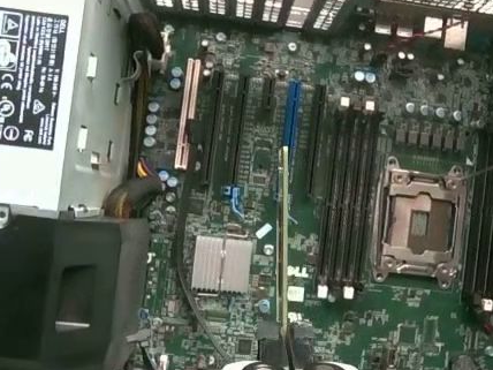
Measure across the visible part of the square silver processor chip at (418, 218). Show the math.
Physical span ≈ 8.3 cm
Edge pixels: (414, 275), (422, 173)
Apparent span = √((422 − 414)² + (275 − 173)²) = 102 px
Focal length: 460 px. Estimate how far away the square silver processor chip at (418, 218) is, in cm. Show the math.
Distance from the camera = focal length × physical span / apparent span = 460 × 8.3 / 102 = 37.4 cm
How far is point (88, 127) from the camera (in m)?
0.249
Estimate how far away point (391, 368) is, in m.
0.364
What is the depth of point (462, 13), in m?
0.343
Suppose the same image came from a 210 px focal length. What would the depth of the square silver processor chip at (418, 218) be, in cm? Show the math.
Distance from the camera = focal length × physical span / apparent span = 210 × 8.3 / 102 = 17.1 cm
